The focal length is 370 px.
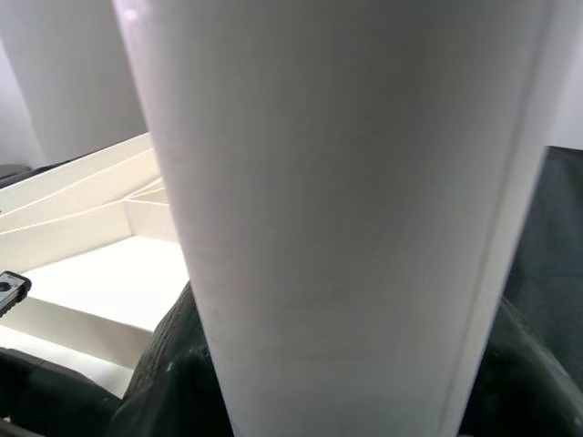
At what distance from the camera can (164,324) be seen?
6.8 cm

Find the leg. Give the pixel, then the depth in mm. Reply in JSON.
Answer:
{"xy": [345, 209], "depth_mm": 48}

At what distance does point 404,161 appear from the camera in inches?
1.81

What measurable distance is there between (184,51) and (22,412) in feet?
0.552

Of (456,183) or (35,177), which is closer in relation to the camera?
(456,183)

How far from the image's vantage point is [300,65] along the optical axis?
1.63 inches

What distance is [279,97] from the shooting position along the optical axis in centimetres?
4.3

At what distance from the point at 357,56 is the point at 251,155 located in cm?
1.7

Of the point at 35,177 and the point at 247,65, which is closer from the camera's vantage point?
the point at 247,65

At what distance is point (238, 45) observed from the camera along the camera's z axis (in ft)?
0.137

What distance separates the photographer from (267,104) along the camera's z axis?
4.4 centimetres

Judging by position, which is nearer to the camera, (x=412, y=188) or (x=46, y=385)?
(x=412, y=188)

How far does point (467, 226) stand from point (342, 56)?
0.029 meters

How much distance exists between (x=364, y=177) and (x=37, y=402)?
169 mm

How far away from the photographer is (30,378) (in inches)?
5.89

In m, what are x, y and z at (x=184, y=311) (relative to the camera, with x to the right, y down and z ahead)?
(-0.019, 0.018, 0.068)

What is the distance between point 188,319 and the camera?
0.066 m

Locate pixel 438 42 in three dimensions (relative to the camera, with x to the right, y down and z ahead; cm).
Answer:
(1.6, -1.9, 4.0)
